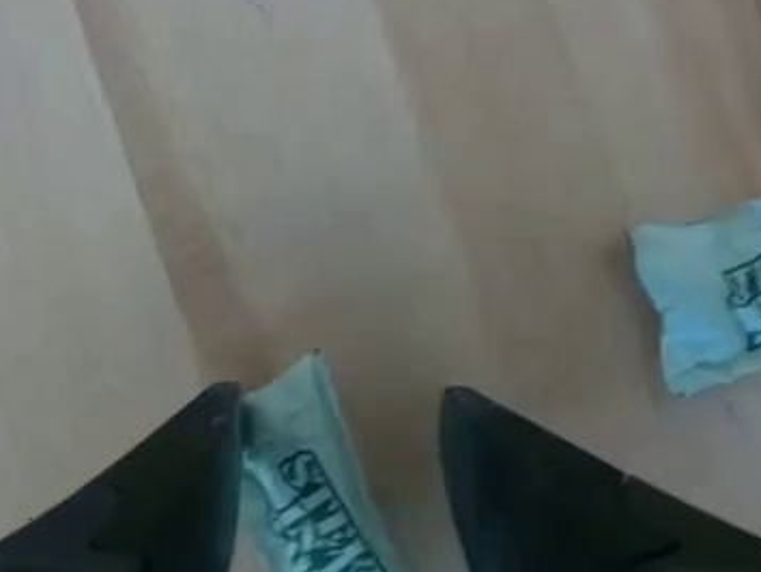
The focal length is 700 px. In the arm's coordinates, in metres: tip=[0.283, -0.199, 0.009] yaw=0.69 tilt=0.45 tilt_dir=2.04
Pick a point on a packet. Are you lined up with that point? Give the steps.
Packet: pixel (312, 515)
Going straight down, the gripper lands at: (343, 416)
Error right in the image ≈ -0.005 m
Error up in the image ≈ -0.015 m
Image right, in the arm's axes = (cos(yaw), sin(yaw)) = (cos(0.69), sin(0.69)) = (0.771, 0.637)
Image up, in the arm's axes = (-sin(yaw), cos(yaw)) = (-0.637, 0.771)
Move = error right · image right + error up · image up = -0.005 · (0.771, 0.637) + (-0.015) · (-0.637, 0.771) = (0.006, -0.015) m
Target = tip + move = (0.283, -0.199) + (0.006, -0.015) = (0.289, -0.214) m
Length of the move = √(0.006² + (-0.015)²) = 0.016 m
Lined up (within 0.02 m)? 0.016 < 0.02, so yes
